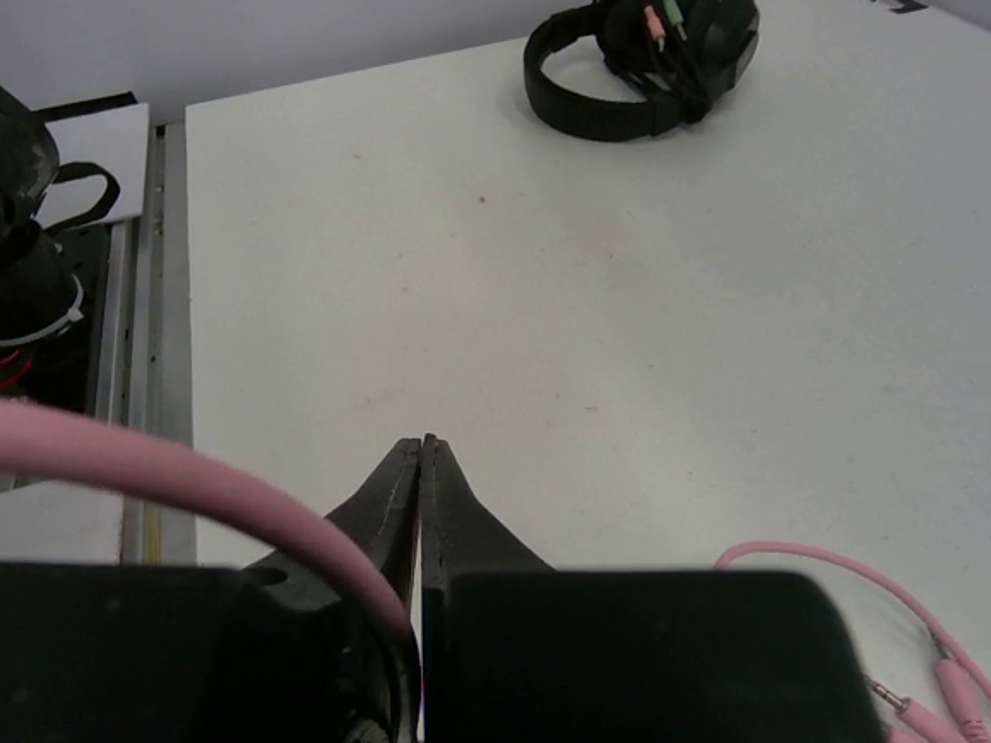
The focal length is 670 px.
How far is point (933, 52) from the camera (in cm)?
56.5
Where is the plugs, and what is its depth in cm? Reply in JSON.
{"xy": [933, 725], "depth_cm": 22.6}
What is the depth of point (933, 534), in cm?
28.4
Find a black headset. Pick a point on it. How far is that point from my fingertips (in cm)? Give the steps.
Where the fingertips would meet: pixel (420, 456), depth ≈ 14.9 cm
Black headset: pixel (637, 38), depth ≈ 54.6 cm
Ahead = object depth - fingertip depth = 54.6 - 14.9 = 39.7 cm
Right of the fingertips ≈ 16.1 cm
Down from the fingertips ≈ -29.9 cm
Straight-line distance = √(ahead² + right² + down²) = √(39.7² + 16.1² + (-29.9)²) = 52.2 cm
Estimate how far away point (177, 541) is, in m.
0.315
